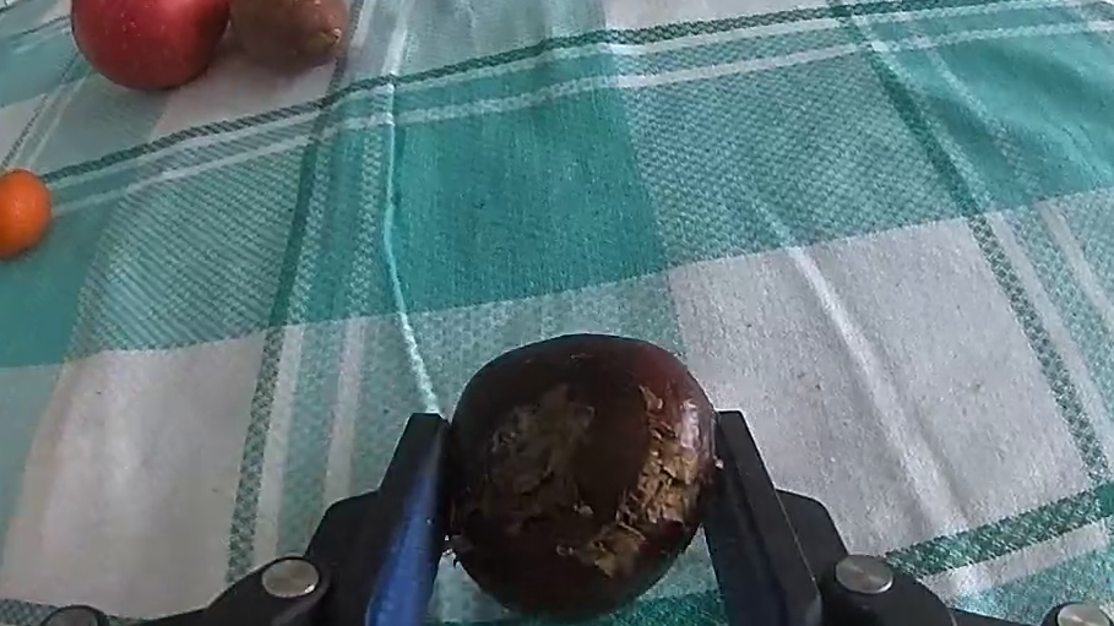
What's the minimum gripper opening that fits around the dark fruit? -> 37 mm
